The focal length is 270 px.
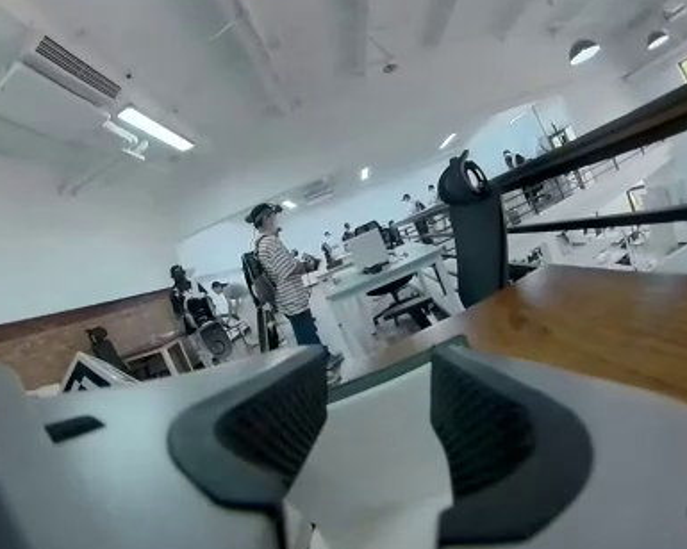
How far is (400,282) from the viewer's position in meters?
2.78

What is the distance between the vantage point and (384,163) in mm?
3932

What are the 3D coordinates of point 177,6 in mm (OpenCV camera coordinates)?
(-1567, -2205, 1453)

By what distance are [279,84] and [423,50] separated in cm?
258.8

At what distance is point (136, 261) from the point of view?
3.43 m

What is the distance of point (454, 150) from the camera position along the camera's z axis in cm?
386.6

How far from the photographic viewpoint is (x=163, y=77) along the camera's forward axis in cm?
218.5

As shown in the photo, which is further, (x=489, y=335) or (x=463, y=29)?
(x=463, y=29)

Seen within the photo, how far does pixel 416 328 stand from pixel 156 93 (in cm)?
381.6

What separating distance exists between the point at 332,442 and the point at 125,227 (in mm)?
4346

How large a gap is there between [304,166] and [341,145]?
68.4 cm

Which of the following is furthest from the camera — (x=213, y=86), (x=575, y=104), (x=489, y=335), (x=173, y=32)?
(x=575, y=104)

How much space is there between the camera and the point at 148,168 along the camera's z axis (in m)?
3.56

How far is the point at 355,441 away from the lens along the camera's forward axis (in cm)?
37.3

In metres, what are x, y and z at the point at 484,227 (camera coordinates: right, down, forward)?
(0.443, -0.138, 0.767)

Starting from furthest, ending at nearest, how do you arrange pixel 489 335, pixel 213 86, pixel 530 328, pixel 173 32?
pixel 213 86, pixel 173 32, pixel 489 335, pixel 530 328

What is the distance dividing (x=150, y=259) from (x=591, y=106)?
8231 mm

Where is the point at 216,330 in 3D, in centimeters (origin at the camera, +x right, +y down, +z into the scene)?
(-148.1, 68.9, 311.8)

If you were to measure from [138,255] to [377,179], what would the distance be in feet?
12.88

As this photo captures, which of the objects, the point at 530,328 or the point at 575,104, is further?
the point at 575,104

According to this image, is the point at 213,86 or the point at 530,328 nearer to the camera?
the point at 530,328

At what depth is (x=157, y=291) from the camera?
373.1 cm

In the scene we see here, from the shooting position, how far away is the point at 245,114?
350.0cm
